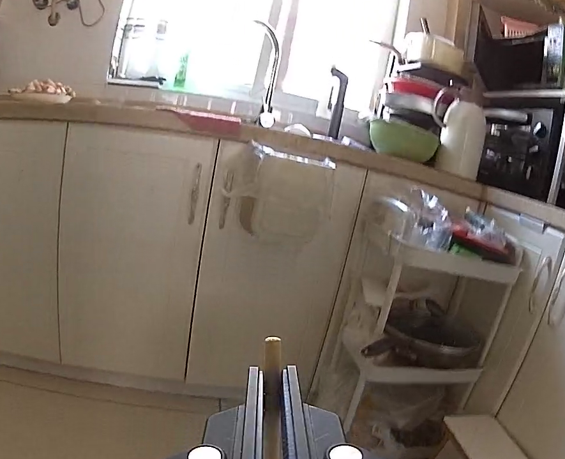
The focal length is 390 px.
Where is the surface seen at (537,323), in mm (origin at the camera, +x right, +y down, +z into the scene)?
(589, 195, 749)

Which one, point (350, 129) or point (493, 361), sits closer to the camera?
point (493, 361)

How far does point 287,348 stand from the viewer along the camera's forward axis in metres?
1.04

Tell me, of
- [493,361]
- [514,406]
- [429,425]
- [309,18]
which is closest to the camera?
[514,406]

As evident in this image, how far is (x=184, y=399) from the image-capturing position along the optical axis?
3.415 ft

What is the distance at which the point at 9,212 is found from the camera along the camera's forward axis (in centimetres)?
81.5

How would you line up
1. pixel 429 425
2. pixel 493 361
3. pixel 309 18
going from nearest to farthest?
pixel 493 361 → pixel 429 425 → pixel 309 18

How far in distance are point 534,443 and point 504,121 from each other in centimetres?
98.0

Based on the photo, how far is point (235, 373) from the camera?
103.7 centimetres

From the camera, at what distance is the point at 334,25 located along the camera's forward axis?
1443 mm

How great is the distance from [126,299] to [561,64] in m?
1.47

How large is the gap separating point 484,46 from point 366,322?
106.9 centimetres

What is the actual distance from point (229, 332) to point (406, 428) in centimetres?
54.2

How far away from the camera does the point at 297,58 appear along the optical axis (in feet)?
4.76

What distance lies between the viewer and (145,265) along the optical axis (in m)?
0.92

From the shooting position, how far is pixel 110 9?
1.20 m

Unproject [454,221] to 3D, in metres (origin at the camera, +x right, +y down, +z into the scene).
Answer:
(0.405, -0.028, 0.865)

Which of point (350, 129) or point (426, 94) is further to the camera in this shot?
point (350, 129)

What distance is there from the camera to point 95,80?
124.8 centimetres

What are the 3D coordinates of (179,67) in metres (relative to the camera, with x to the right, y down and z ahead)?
(-0.372, -0.613, 1.347)

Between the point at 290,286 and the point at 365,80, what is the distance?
0.96 metres

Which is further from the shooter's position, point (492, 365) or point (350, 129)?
point (350, 129)

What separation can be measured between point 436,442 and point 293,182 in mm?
790
